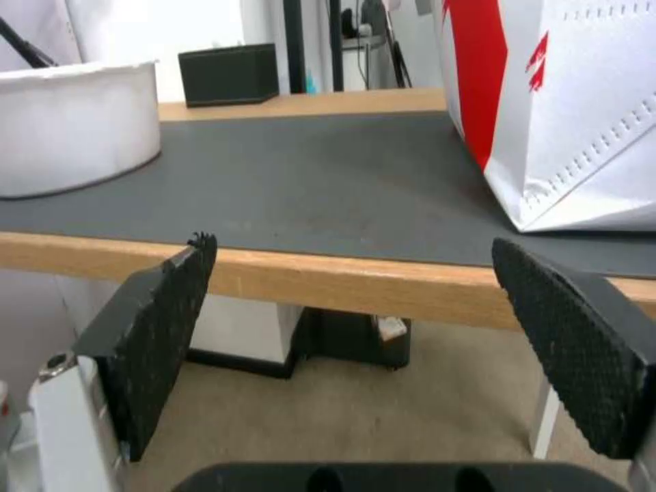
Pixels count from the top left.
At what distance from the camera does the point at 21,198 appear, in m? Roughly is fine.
Depth: 0.40m.
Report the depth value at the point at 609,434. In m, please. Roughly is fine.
0.07m, roughly.
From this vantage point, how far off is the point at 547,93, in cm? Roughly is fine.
That's 20cm.
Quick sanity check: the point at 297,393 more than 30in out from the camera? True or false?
True.
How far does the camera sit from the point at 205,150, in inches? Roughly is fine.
Estimated at 20in.
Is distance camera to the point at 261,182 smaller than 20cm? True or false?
False.
